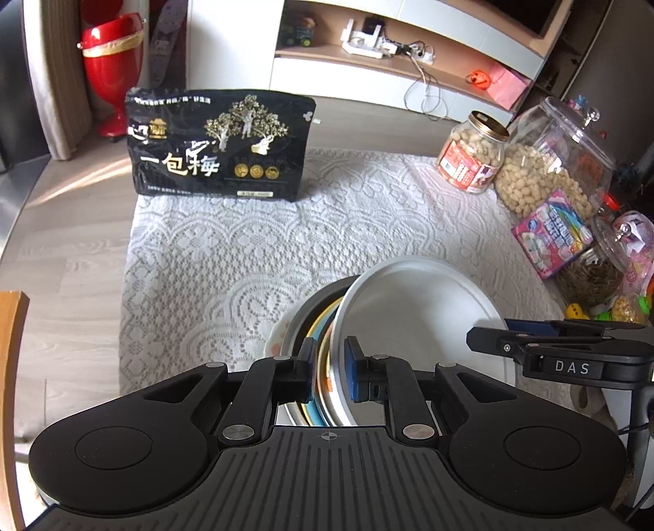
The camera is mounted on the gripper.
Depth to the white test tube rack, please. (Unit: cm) This photo doesn't show any white test tube rack.
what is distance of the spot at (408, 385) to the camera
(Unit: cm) 8.1 centimeters
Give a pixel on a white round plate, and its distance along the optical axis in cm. (417, 302), 20.6 centimeters
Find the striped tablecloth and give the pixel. No striped tablecloth in view, so I can't say.
